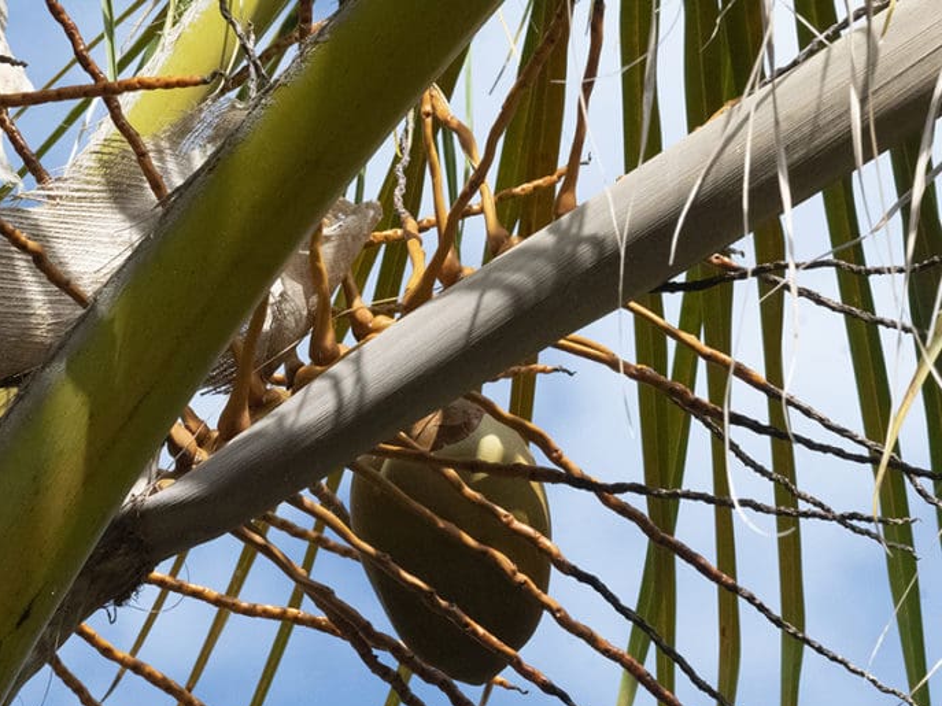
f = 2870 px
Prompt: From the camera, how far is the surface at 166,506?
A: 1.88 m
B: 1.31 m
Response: A: 1.88 m

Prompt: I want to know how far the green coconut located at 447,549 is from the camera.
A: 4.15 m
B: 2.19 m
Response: B: 2.19 m

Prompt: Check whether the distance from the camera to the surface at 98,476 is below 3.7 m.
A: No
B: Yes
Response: B: Yes

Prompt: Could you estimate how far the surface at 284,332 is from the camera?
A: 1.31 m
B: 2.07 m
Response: B: 2.07 m

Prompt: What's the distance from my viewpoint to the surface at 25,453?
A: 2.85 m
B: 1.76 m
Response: B: 1.76 m

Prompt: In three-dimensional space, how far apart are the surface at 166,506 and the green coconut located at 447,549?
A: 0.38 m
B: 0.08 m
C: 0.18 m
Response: A: 0.38 m

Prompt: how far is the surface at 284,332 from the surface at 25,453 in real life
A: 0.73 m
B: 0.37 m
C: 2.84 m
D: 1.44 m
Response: B: 0.37 m

